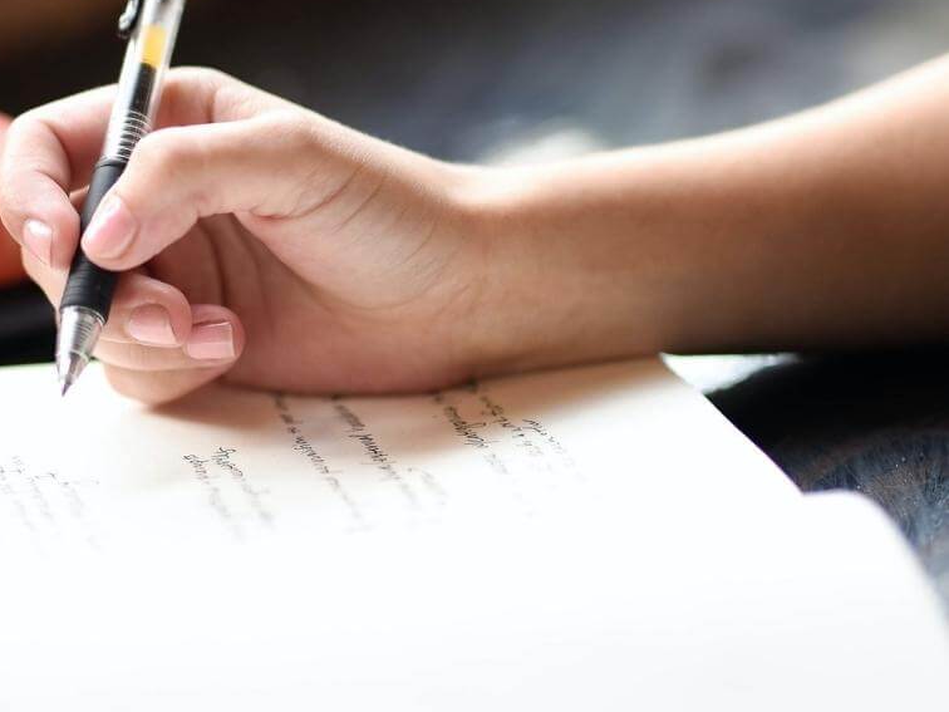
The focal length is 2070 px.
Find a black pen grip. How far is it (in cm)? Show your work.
Location: (82, 269)
Endpoints: (85, 308), (103, 161)
Span in the image = sqrt((103 - 85)^2 + (308 - 161)^2) = 148 px
Real span: about 2.9 cm
Distance = focal length * real span / span in the image = 2070 * 2.9 / 148 = 40.6 cm
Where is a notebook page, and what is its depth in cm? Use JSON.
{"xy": [241, 461], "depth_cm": 41.4}
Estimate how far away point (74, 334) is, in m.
0.407
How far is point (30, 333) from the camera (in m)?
0.488
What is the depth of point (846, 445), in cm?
42.2
